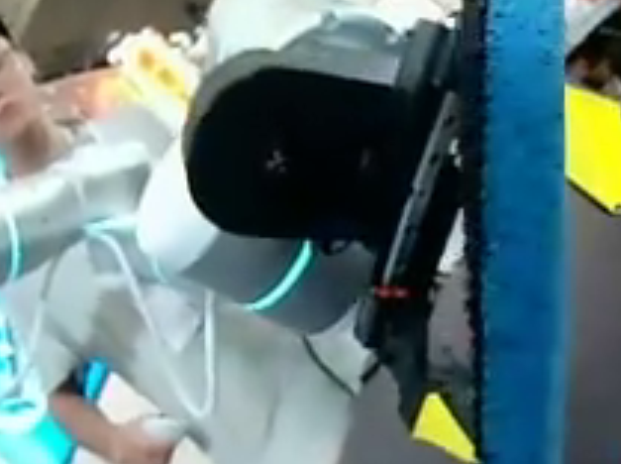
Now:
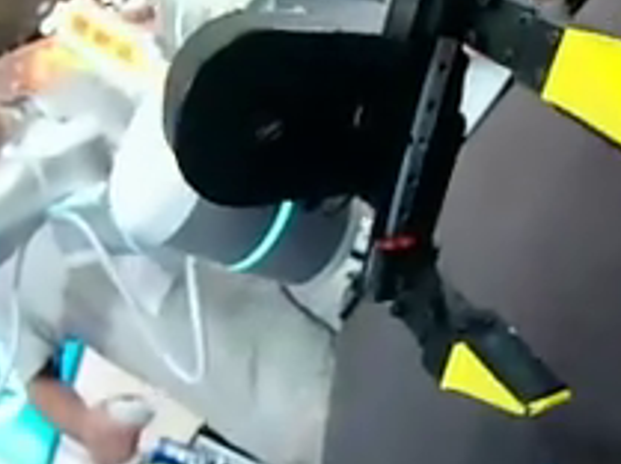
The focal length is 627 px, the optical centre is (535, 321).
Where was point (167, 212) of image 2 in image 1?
[188, 240]
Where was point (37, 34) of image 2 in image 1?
[103, 62]
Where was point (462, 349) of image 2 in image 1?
[434, 399]
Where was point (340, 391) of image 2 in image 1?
[347, 453]
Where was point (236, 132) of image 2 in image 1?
[246, 162]
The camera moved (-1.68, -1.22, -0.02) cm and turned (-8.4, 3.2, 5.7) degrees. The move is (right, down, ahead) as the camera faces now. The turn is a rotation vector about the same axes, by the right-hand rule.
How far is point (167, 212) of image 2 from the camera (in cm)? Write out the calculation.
Same point in image 1: (188, 240)
Lens distortion: too large to triangulate
Depth by eye ~ 31.6 cm
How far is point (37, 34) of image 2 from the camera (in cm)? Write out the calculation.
Same point in image 1: (103, 62)
Lens distortion: too large to triangulate
Depth by eye ~ 391.8 cm
